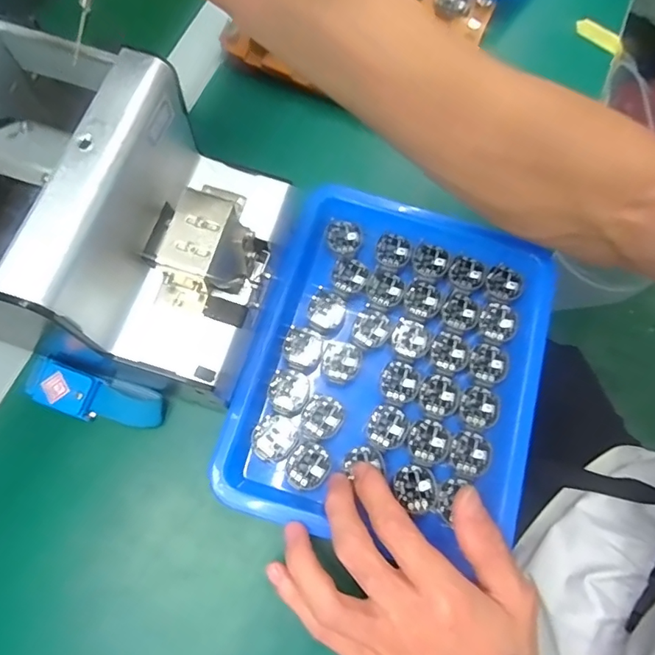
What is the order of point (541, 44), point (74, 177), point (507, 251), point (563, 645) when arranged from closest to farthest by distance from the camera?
point (74, 177) < point (507, 251) < point (563, 645) < point (541, 44)

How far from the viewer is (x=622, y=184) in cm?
25.6

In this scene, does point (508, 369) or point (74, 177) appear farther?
point (508, 369)

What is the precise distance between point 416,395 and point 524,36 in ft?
1.60

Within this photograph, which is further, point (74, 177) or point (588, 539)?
point (588, 539)

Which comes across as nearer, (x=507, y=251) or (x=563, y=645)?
(x=507, y=251)

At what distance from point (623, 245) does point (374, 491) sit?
0.19m

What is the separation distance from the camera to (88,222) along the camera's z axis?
19.7 cm

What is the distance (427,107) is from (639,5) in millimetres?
669

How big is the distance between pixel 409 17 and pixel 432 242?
0.511 feet

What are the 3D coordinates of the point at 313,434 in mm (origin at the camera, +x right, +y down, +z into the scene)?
(-9, 65, 302)

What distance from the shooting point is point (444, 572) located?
0.798 feet

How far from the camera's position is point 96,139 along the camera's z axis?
8.01 inches

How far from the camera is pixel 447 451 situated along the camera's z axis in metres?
0.30

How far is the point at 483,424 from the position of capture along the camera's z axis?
308 mm

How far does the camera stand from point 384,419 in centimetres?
30.7

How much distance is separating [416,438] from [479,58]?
0.676 ft

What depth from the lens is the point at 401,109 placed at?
0.23m

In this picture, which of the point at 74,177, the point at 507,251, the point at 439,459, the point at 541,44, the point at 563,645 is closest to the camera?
the point at 74,177

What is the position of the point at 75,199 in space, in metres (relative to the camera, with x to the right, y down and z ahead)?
(-0.099, -0.050, 0.196)

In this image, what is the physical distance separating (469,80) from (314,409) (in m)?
0.20

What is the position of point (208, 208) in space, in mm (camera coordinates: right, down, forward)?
(-58, -58, 245)

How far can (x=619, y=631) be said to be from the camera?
40.5cm
